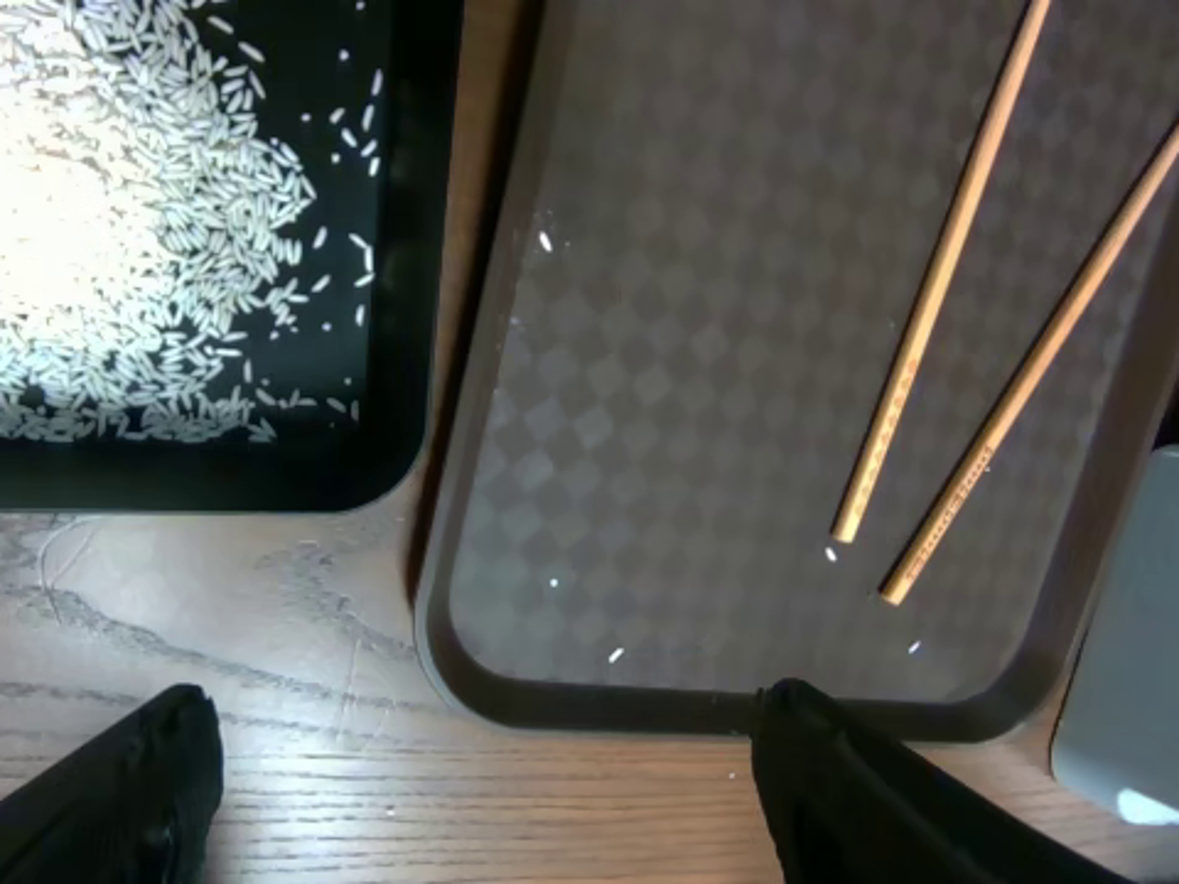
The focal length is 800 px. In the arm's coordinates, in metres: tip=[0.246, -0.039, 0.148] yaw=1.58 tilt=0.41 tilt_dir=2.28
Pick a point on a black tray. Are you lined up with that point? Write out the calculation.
Black tray: pixel (335, 465)
Where the gripper would land: (329, 480)
Offset right in the picture ≈ 0.004 m
Offset up in the picture ≈ 0.000 m
Picture right, in the arm's axes = (cos(yaw), sin(yaw)) = (cos(1.58), sin(1.58)) = (-0.009, 1.000)
Picture up, in the arm's axes = (-sin(yaw), cos(yaw)) = (-1.000, -0.009)
Move = offset right × picture right + offset up × picture up = 0.004 × (-0.009, 1.000) + 0.000 × (-1.000, -0.009) = (0.000, 0.004) m
New position = tip + move = (0.246, -0.039) + (0.000, 0.004) = (0.246, -0.035) m
Length of the move = √(0.000² + 0.004²) = 0.004 m
Lined up (within 0.02 m)? 0.004 < 0.02, so yes
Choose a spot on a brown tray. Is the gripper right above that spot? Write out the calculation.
Brown tray: pixel (750, 131)
Where the gripper would land: (329, 480)
Offset right in the picture ≈ 0.140 m
Offset up in the picture ≈ 0.102 m
Picture right, in the arm's axes = (cos(yaw), sin(yaw)) = (cos(1.58), sin(1.58)) = (-0.009, 1.000)
Picture up, in the arm's axes = (-sin(yaw), cos(yaw)) = (-1.000, -0.009)
Move = offset right × picture right + offset up × picture up = 0.140 × (-0.009, 1.000) + 0.102 × (-1.000, -0.009) = (-0.103, 0.139) m
New position = tip + move = (0.246, -0.039) + (-0.103, 0.139) = (0.143, 0.100) m
Length of the move = √((-0.103)² + 0.139²) = 0.173 m
Lined up (within 0.02 m)? 0.173 ≥ 0.02, so no
